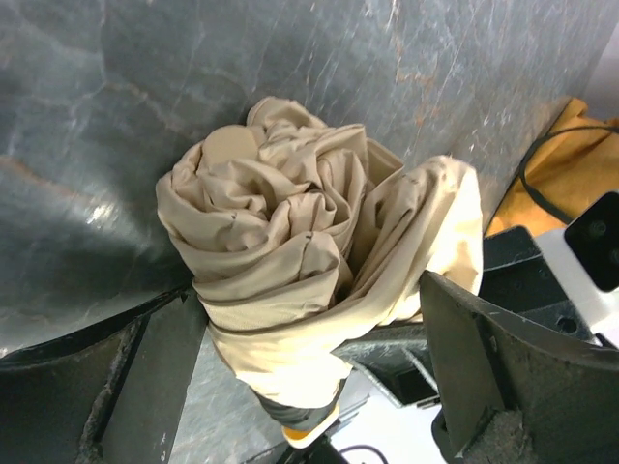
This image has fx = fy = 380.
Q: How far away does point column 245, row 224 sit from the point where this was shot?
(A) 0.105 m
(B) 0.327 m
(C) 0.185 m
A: (A)
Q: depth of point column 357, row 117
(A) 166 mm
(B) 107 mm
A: (A)
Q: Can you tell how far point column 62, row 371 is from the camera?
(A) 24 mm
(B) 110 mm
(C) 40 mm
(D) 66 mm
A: (D)
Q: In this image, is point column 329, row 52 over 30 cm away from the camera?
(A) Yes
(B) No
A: (B)
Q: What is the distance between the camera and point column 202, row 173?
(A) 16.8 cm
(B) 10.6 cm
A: (B)
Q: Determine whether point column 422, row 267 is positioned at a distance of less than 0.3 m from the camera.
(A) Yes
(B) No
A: (A)
